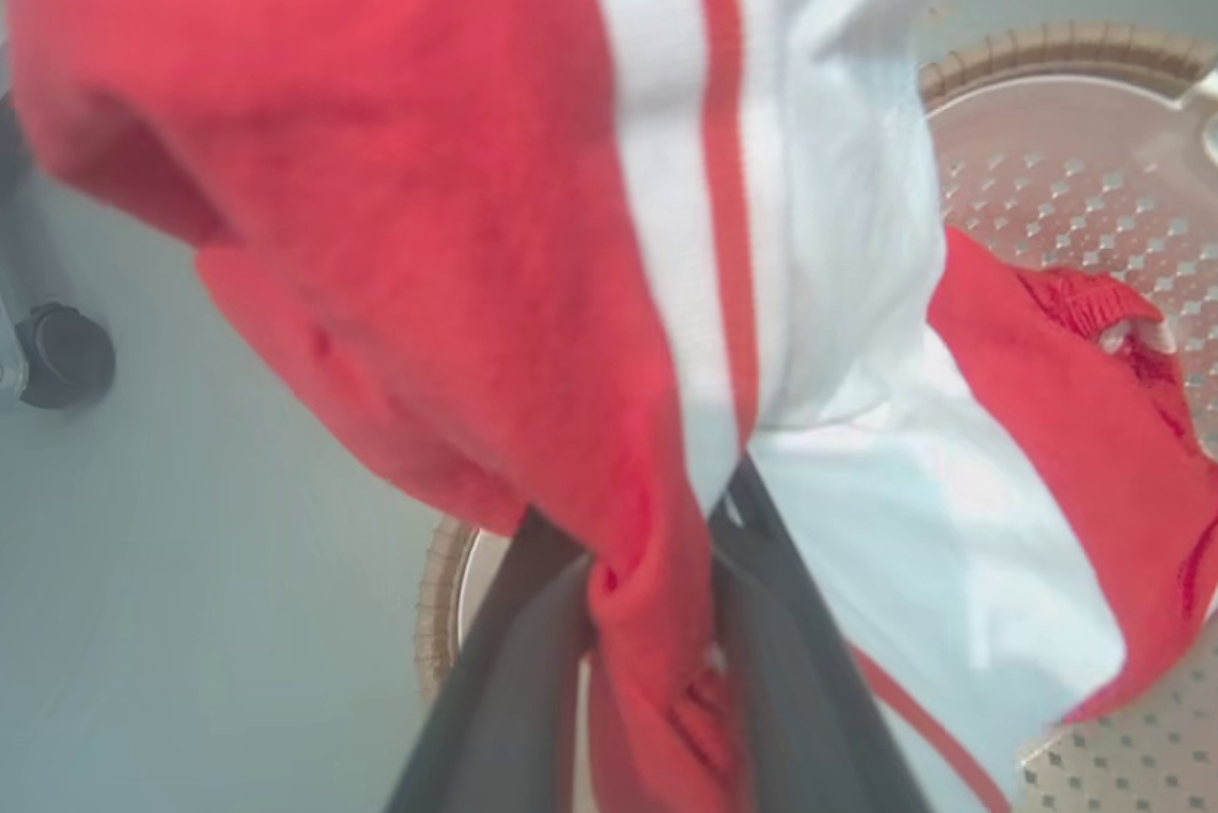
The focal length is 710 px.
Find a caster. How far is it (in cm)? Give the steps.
Pixel: (67, 348)
Endpoints: (27, 357), (114, 351)
Size in pixels = sqrt((114 - 27)**2 + (357 - 351)**2) = 87 px
Actual size ~ 5.5 cm
Distance = focal length * actual size / size in pixels = 710 * 5.5 / 87 = 44.9 cm
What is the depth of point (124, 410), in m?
0.45
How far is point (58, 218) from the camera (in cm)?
48.9
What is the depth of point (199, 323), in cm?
45.2
